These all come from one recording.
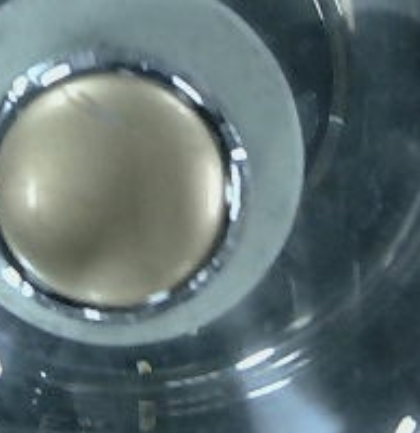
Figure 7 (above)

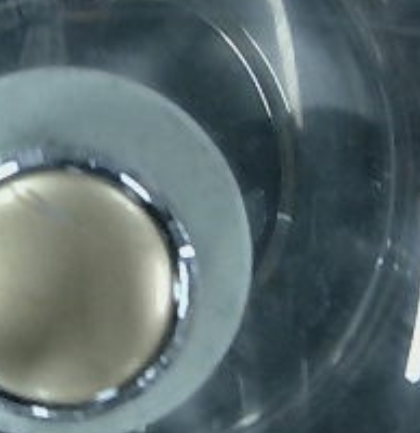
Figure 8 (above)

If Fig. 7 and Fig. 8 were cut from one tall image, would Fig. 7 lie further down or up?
down
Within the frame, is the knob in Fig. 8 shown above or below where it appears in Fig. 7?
below
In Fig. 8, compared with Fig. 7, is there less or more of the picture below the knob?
less
